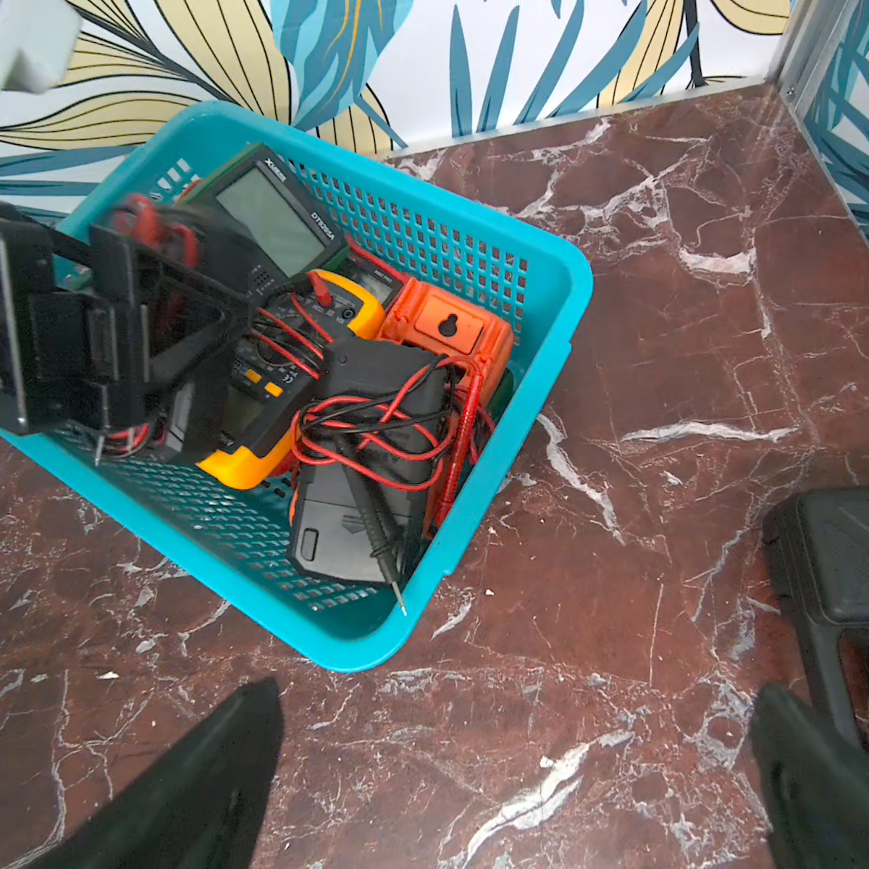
- From the wrist cam's point of view, where is the basket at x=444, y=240 relative to the gripper's aim, horizontally and vertically, in inches?
- left: 1.9 inches, up: 1.7 inches
- Along the gripper's pointing direction, would the basket lie beyond a 29 inches advance? (Y/N)
- N
